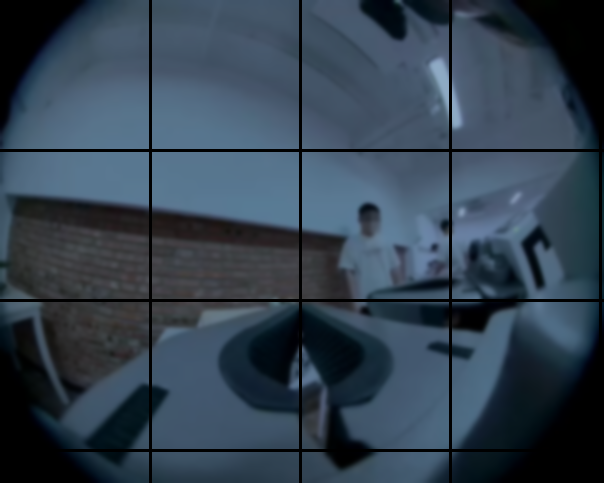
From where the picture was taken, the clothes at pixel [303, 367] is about 37.9 centimetres away.
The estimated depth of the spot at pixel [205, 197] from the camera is 70.5 centimetres.
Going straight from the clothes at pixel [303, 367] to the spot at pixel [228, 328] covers 49.2 centimetres.
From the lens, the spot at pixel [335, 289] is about 130.9 centimetres away.
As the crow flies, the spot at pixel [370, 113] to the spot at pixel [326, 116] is 64.4 centimetres.
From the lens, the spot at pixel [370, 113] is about 148.6 centimetres away.
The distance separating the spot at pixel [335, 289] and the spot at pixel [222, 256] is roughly 103.6 centimetres.
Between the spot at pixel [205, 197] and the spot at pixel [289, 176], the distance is 62.4 centimetres.
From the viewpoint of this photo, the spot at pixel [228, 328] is 7.1 centimetres away.
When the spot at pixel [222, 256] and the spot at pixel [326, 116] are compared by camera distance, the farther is the spot at pixel [326, 116].
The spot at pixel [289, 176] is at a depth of 105.4 centimetres.
